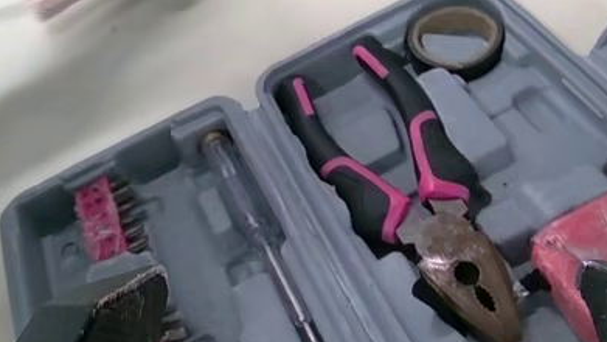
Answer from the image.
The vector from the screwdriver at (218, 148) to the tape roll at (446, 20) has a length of 11.9 centimeters.
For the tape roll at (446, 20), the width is 4.3 centimeters.
